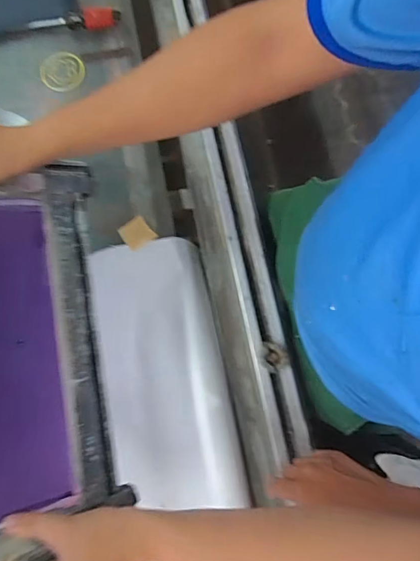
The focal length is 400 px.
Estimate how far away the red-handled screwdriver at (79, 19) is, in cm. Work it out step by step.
Edge pixels: (29, 23), (118, 23)
Physical span across the line of sight ≈ 16.7 cm
Apparent span = 118 − 29 = 89 px
Distance from the camera = focal length × physical span ÷ apparent span = 400 × 16.7 ÷ 89 = 75.1 cm
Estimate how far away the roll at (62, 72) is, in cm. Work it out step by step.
Edge pixels: (39, 72), (86, 72)
Physical span across the line of sight ≈ 8.9 cm
Apparent span = 86 − 39 = 47 px
Distance from the camera = focal length × physical span ÷ apparent span = 400 × 8.9 ÷ 47 = 75.7 cm
